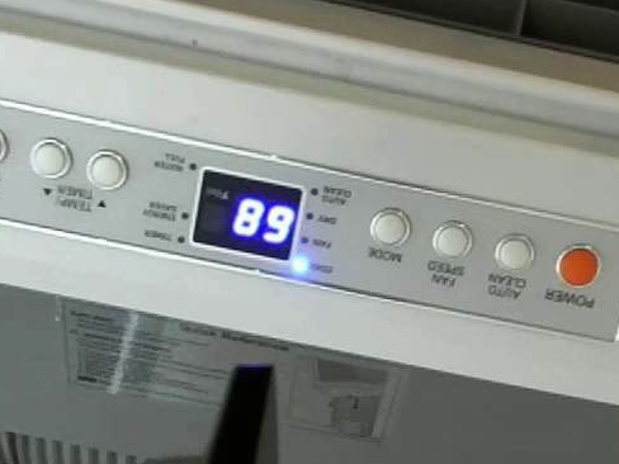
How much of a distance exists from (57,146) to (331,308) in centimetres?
12.6

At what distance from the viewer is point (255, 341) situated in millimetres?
412

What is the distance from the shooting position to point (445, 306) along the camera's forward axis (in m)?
0.376

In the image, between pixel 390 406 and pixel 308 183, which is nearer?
pixel 308 183

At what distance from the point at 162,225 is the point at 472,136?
128 mm

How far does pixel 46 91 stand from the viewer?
0.369m

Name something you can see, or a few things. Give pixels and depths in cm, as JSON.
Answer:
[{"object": "orange power button", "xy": [577, 266], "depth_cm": 36.9}, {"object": "lit blue display", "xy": [249, 217], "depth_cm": 37.4}]

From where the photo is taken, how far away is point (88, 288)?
0.385 m

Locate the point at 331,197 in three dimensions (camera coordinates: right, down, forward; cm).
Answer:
(0.9, -1.4, 37.0)

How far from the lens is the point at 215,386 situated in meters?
0.437

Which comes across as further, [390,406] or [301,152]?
[390,406]

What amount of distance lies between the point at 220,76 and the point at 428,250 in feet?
0.349

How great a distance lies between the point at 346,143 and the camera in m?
0.366

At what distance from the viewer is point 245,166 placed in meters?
0.370

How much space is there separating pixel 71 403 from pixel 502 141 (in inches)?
9.75

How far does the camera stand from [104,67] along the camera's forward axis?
366 millimetres

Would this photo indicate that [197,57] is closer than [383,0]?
Yes

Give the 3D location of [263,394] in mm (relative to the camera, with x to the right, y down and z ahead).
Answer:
(-7, 24, 139)
